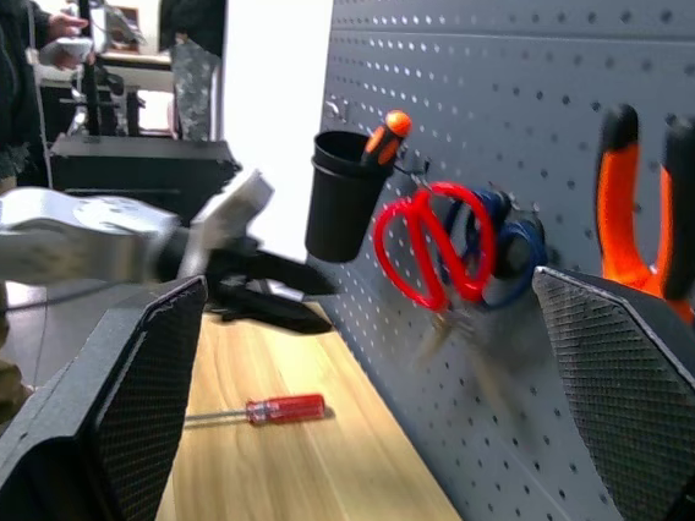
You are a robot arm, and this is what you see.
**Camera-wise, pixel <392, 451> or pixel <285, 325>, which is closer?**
It looks like pixel <285, 325> is nearer.

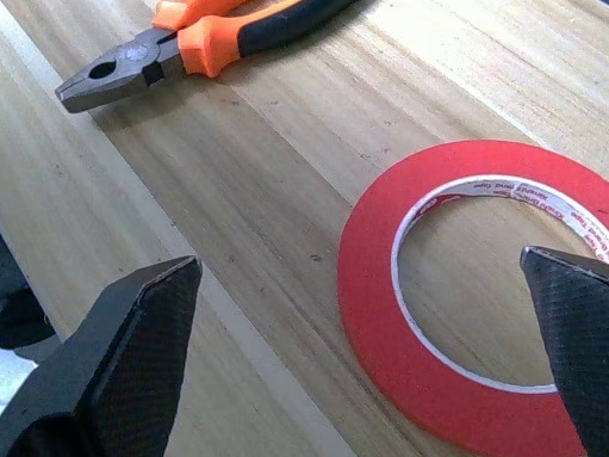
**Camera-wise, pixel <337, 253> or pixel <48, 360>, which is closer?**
It looks like pixel <48, 360> is nearer.

